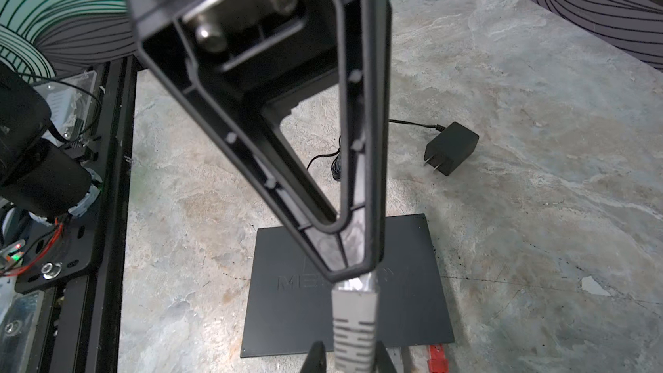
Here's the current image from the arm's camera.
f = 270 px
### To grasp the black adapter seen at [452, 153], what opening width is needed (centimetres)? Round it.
4

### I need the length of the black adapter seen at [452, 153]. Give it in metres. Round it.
0.06

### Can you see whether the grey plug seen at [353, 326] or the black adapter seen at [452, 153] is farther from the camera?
black adapter

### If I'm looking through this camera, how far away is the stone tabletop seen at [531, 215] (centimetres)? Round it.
27

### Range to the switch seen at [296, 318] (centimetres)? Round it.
21

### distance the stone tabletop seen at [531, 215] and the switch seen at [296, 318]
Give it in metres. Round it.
0.24

